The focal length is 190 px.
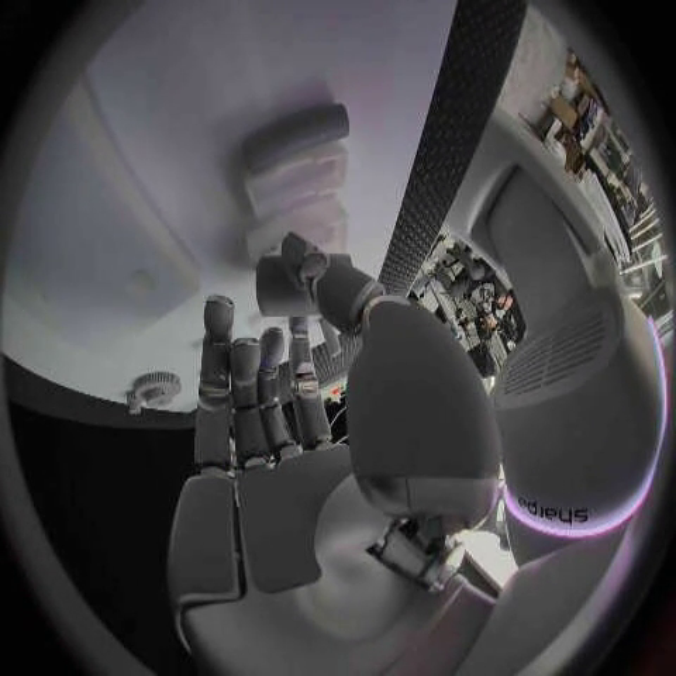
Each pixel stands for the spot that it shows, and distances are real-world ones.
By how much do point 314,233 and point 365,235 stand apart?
7.0cm

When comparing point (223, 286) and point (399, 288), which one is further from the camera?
point (399, 288)

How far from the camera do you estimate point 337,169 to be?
3.58 inches

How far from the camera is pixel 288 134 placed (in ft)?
0.22

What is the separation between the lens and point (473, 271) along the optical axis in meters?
1.67

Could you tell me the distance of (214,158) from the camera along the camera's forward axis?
0.07 meters

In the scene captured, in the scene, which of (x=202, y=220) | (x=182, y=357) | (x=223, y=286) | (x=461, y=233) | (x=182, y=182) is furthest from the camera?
(x=461, y=233)

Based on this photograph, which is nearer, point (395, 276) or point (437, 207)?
point (437, 207)

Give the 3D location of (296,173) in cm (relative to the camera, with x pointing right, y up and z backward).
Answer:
(-1.9, 6.9, -8.4)

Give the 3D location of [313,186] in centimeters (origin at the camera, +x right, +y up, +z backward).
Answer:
(-1.1, 6.9, -9.4)

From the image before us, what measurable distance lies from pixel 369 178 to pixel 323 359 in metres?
0.35

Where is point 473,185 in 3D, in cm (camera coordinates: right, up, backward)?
(21.8, 18.8, -20.7)

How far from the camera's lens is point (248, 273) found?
13.7 cm

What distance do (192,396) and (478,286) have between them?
252.2 centimetres

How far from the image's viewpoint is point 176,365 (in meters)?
0.17

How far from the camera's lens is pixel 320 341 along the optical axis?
32.5 cm

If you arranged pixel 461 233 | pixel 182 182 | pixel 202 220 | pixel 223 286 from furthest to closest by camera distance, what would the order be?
pixel 461 233 > pixel 223 286 > pixel 202 220 > pixel 182 182

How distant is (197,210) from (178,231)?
1.7 centimetres

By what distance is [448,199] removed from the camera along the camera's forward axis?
0.573ft

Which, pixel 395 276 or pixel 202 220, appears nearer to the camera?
pixel 202 220

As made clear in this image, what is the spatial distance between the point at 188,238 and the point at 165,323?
0.245 feet

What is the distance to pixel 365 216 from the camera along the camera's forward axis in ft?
0.48

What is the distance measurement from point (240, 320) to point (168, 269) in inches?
3.40
